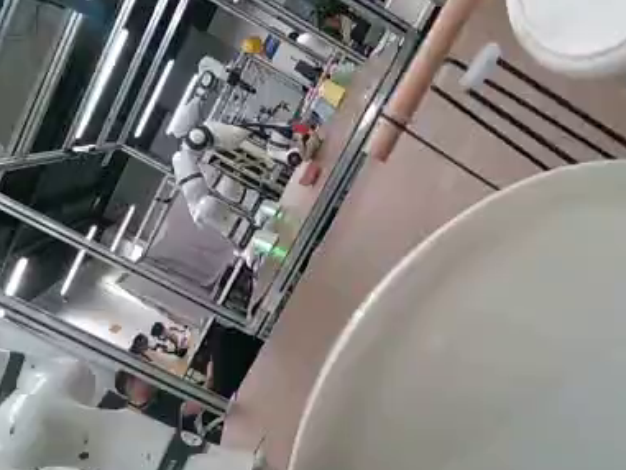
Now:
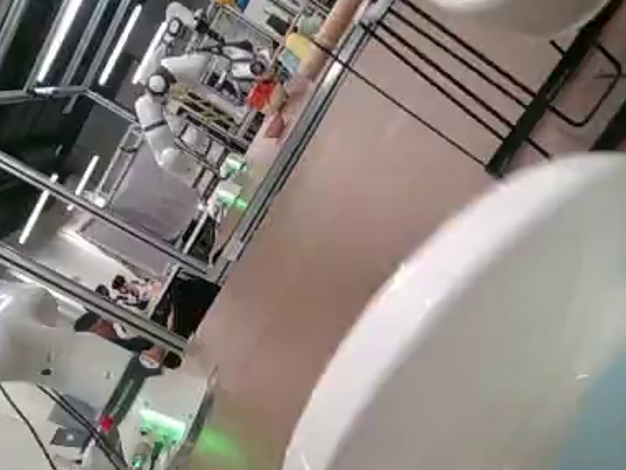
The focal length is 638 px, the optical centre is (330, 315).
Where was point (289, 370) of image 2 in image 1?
hidden
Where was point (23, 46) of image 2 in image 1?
[61, 108]
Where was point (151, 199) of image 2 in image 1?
[187, 247]
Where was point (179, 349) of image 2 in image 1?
[220, 410]
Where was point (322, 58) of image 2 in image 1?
[395, 133]
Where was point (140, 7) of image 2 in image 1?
[172, 62]
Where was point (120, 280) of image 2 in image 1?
[159, 326]
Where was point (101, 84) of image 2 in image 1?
[135, 138]
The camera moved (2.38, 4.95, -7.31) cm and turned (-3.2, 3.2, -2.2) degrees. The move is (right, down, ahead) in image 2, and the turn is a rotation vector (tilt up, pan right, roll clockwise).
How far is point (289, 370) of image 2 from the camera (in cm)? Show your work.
Match in image 1: hidden, so can't triangulate
Estimated depth ≈ 74.9 cm
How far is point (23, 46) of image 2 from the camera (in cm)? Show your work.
Match in image 1: (61, 108)
Lens distortion: small
With the camera's turn undone = (61, 108) rotated by (3.2, -3.2, 2.2) degrees = (21, 50)
Shift in y = 50 - 46 = 4 px, too small to triangulate
Estimated depth ≈ 392.5 cm
